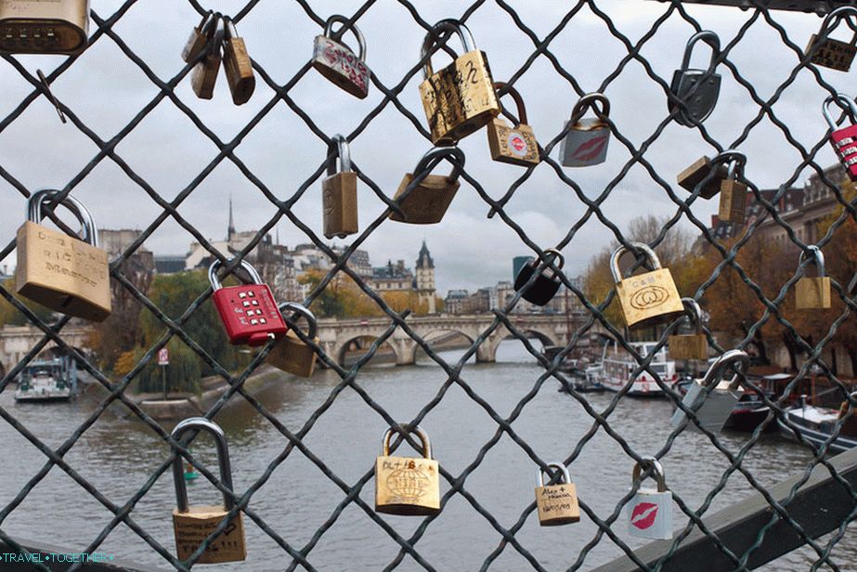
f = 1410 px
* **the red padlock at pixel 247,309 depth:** 82 cm
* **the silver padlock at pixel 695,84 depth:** 100 cm
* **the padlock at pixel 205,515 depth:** 85 cm
